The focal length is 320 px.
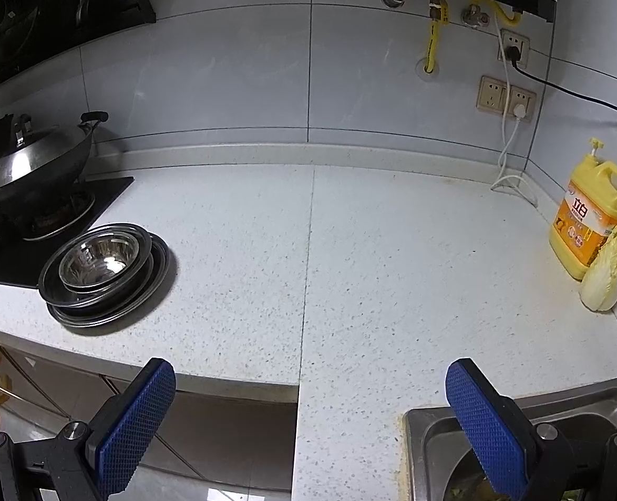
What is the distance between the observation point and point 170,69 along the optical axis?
596 mm

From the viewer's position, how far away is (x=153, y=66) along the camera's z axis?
588mm

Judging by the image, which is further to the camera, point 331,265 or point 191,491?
point 191,491

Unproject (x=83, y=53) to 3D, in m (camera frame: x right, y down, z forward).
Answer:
(-0.553, -0.503, 0.538)

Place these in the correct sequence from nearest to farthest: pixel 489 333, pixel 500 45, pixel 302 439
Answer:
pixel 302 439 → pixel 489 333 → pixel 500 45

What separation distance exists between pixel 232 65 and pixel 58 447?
714 mm

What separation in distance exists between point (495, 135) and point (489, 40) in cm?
23.8

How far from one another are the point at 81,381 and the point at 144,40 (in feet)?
2.303

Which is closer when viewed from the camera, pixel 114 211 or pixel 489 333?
pixel 489 333

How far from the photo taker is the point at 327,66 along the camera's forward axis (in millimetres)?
597

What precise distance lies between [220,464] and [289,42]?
947 millimetres

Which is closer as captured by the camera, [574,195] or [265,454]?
[574,195]

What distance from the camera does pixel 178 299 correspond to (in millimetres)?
379

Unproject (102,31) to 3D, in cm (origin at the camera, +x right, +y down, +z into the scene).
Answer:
(-44.7, -49.2, 47.3)

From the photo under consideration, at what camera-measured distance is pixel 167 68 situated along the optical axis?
23.32 inches

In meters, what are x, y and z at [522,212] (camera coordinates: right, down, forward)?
(0.481, -0.092, 0.605)

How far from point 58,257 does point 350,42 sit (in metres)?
0.658

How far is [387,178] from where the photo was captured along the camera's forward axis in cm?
67.9

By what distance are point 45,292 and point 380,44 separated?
725 mm

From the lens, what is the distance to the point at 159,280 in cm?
37.5

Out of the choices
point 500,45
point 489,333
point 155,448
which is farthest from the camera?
point 155,448

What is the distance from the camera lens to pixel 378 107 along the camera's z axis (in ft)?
2.116

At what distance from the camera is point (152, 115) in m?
0.664
